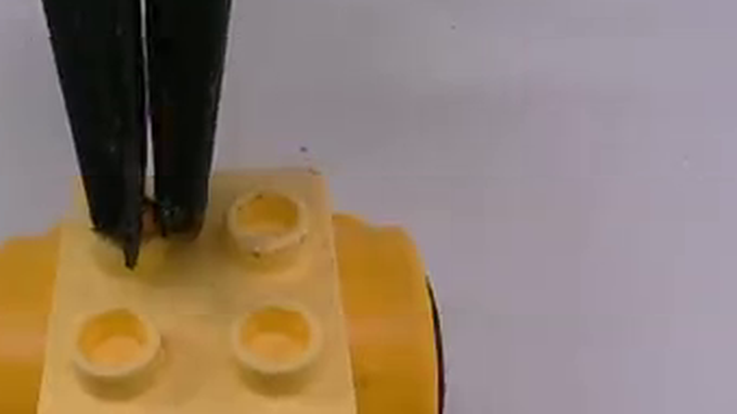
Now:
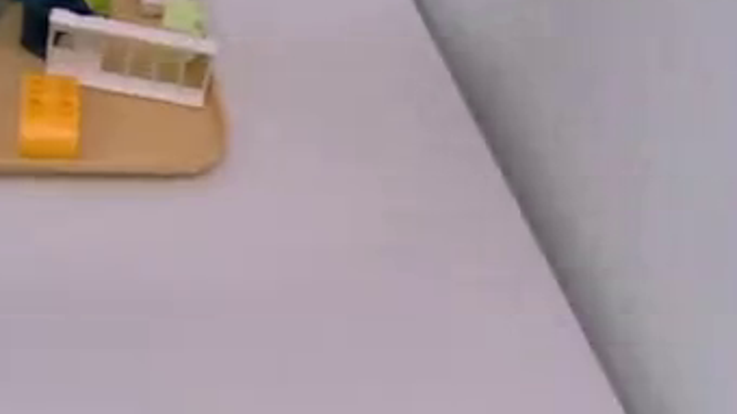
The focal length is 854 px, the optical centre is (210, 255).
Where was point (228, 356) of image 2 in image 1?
out of view
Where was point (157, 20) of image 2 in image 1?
out of view
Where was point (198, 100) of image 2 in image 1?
out of view
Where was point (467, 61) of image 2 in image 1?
out of view
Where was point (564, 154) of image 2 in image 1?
out of view
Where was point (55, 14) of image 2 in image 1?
out of view
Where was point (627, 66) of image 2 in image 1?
out of view
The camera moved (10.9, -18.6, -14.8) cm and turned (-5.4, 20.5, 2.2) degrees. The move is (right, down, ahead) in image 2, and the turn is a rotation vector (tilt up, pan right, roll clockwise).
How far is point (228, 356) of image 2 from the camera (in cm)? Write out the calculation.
Same point in image 1: out of view, so can't triangulate
Estimated depth: about 42.1 cm
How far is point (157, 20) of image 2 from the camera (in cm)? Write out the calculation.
Same point in image 1: out of view, so can't triangulate
Estimated depth: about 55.3 cm
